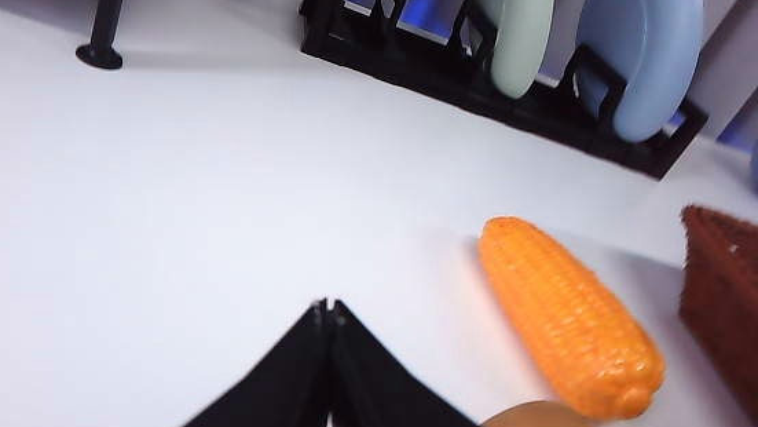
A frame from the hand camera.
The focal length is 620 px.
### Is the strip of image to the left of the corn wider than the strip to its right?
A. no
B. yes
B

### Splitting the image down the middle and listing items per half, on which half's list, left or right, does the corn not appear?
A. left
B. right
A

